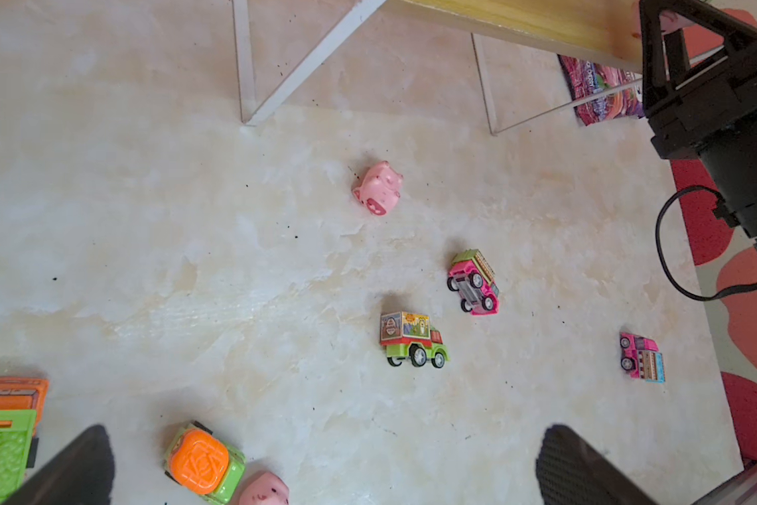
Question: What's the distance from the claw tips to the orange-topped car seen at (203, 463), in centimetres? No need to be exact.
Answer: 19 centimetres.

